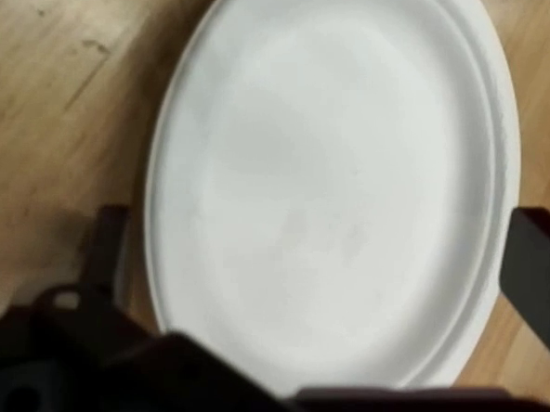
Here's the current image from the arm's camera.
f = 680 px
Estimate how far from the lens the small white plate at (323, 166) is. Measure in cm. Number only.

20.1

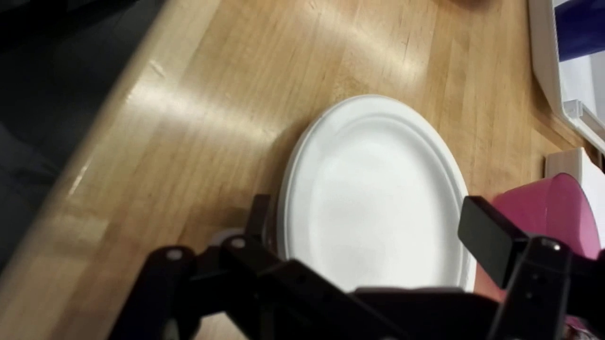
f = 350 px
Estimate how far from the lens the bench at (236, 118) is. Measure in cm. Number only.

16.5

